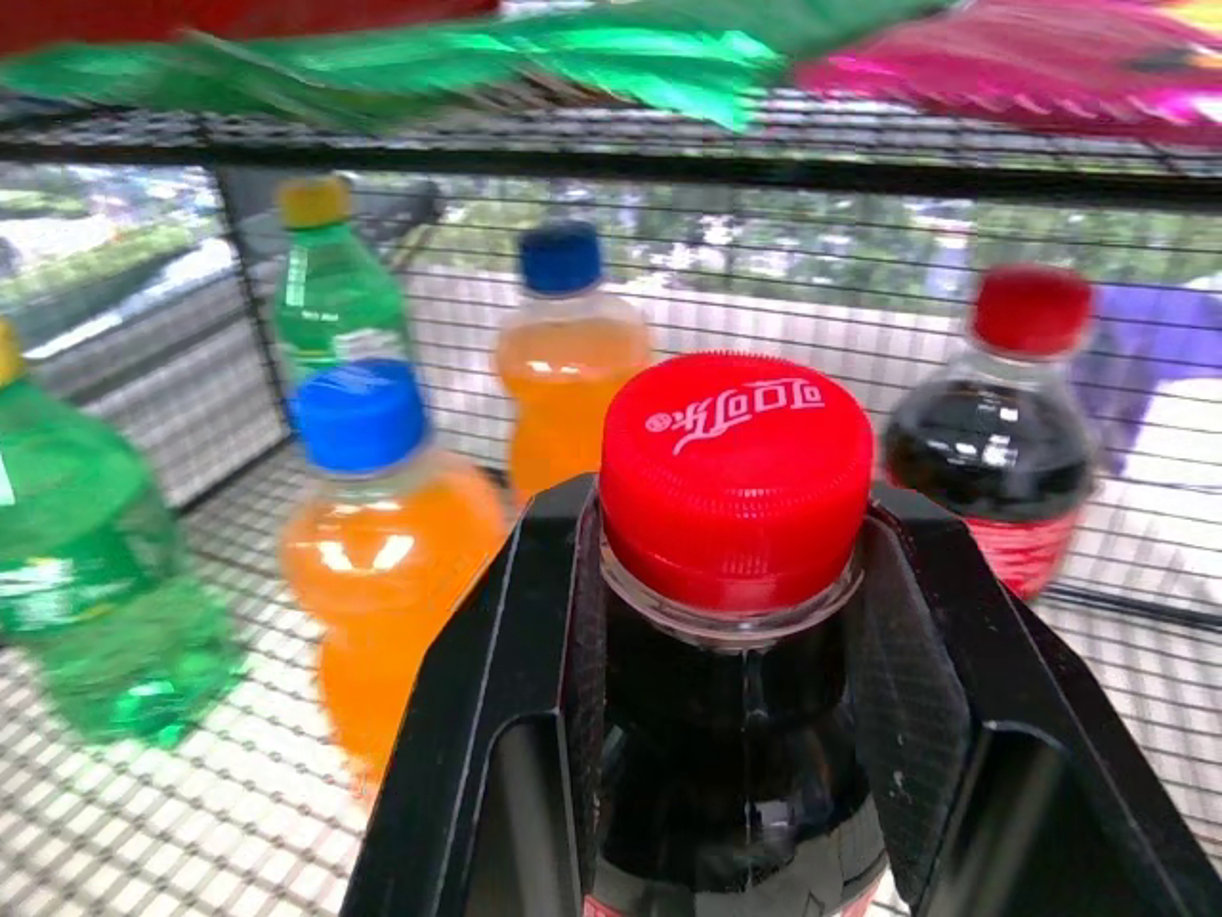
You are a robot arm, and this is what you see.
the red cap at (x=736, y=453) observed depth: 72 mm
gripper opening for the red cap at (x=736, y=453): 26 mm
